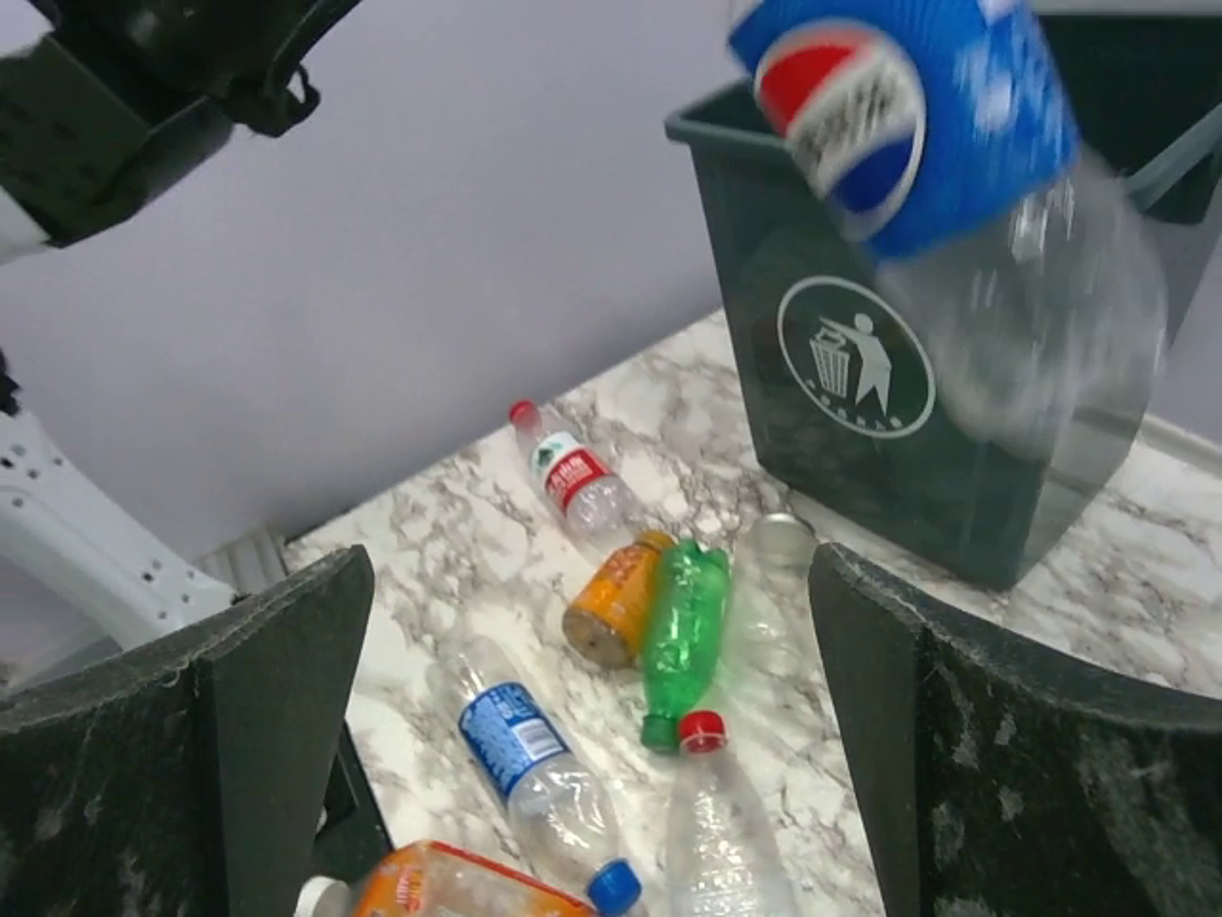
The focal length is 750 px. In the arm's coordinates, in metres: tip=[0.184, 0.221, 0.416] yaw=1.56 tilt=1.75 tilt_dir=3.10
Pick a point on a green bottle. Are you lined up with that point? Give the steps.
Green bottle: pixel (680, 650)
Going straight down, the gripper lands: below the picture
Gap right in the picture ≈ -0.016 m
Gap up in the picture ≈ 0.237 m
Picture right, in the arm's axes = (cos(yaw), sin(yaw)) = (cos(1.56), sin(1.56)) = (0.011, 1.000)
Picture up, in the arm's axes = (-sin(yaw), cos(yaw)) = (-1.000, 0.011)
Move = gap right * picture right + gap up * picture up = -0.016 * (0.011, 1.000) + 0.237 * (-1.000, 0.011) = (-0.237, -0.013) m
Target = tip + move = (0.184, 0.221) + (-0.237, -0.013) = (-0.053, 0.208) m
Distance to move = sqrt((-0.237)^2 + (-0.013)^2) = 0.237 m
Lined up (within 0.02 m)? 0.237 >= 0.02, so no
